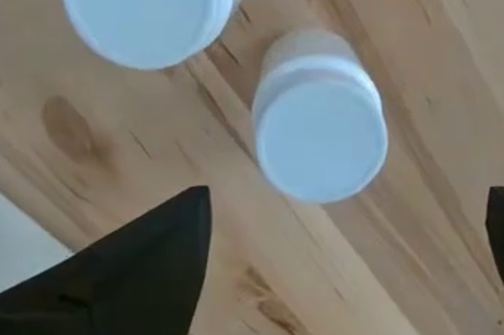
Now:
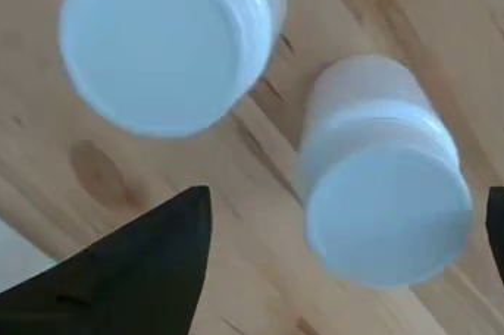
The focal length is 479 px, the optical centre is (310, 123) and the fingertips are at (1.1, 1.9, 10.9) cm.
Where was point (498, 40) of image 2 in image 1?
[423, 21]
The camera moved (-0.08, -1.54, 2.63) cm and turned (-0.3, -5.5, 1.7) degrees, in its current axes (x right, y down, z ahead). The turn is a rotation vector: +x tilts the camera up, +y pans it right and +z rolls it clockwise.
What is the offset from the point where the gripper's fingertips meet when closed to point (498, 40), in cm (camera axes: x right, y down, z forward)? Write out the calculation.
In image 1: (423, 21)
Lens distortion: small
Without the rotation = (423, 21) rotated by (0.3, 5.5, -1.7) degrees = (470, 11)
Parallax in y = 11 - 40 = -29 px
Pixels from centre = 11 - 123 = -112 px
Depth = (focal length × move down - pixels from centre × move ahead) / parallax = (479 × (-1.54) - (-112) × 2.63) / (-29) = (-737.66 - (-294.56)) / (-29) = -443.1 / (-29) = 15.3 cm
Right of the camera = (x - centre x) × depth / focal length = (498 - 310) × 15.3 / 479 = 6.0 cm
Down from the camera = (y - centre y) × depth / focal length = (40 - 123) × 15.3 / 479 = -2.7 cm
From the fingertips = (right, down, depth) - fingertips = (6.0, -2.7, 15.3) - (1.1, 1.9, 10.9) = (4.9, -4.6, 4.4) cm
If I closed now, would that point be between the fingertips? no
